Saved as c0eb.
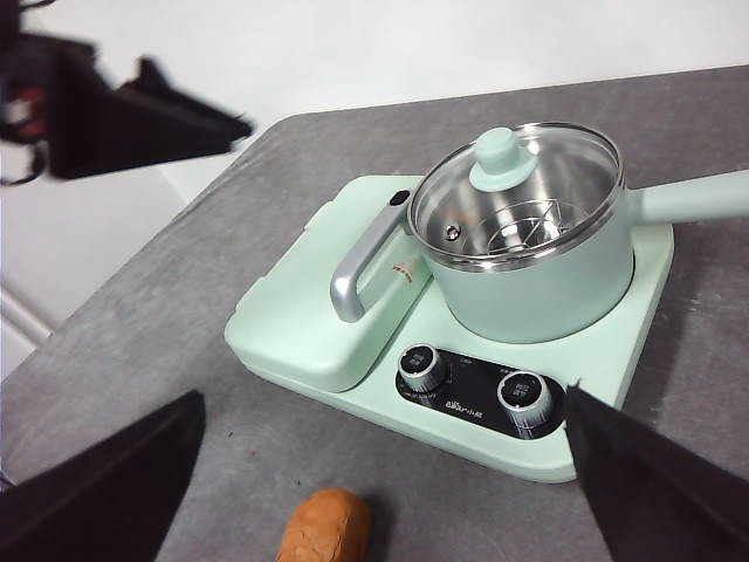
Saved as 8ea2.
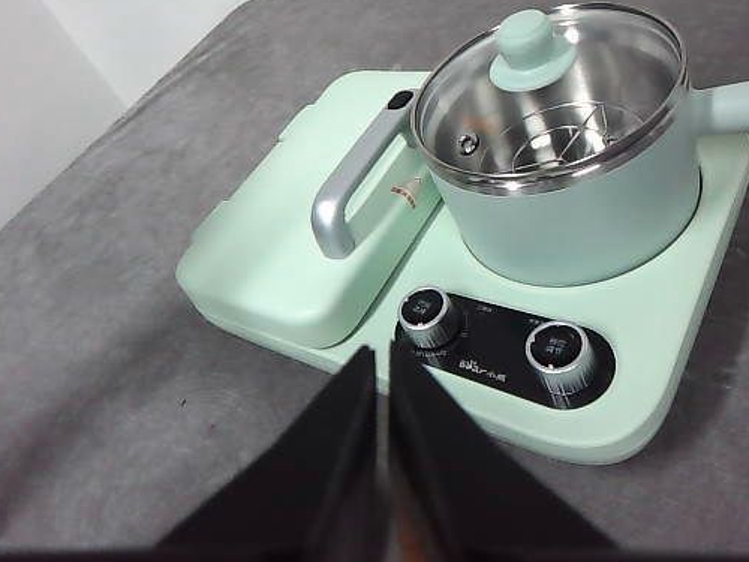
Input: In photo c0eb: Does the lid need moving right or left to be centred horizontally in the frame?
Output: left
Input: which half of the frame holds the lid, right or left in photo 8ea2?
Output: right
